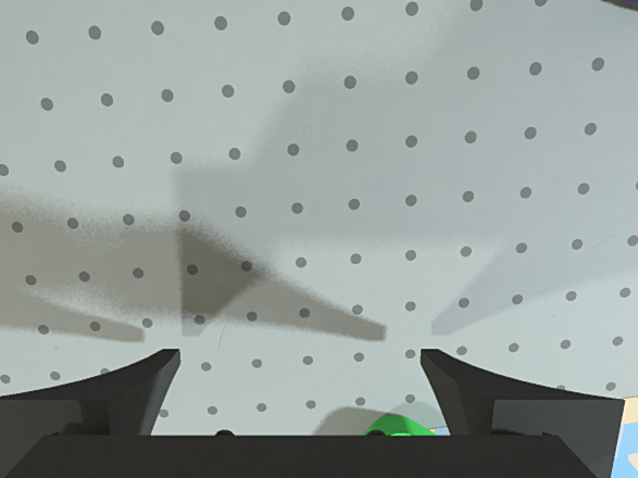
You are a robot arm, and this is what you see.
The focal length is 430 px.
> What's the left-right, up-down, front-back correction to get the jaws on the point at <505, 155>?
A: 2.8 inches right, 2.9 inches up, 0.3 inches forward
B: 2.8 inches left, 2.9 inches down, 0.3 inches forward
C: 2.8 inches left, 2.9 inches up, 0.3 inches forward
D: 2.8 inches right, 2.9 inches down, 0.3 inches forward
A
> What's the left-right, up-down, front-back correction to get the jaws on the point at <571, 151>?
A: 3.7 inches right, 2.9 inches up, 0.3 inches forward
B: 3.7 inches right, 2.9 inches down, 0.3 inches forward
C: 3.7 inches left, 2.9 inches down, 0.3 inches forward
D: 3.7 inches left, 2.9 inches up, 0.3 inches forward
A
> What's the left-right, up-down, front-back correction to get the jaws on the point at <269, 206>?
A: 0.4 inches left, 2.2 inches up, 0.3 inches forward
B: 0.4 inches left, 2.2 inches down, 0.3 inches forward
A
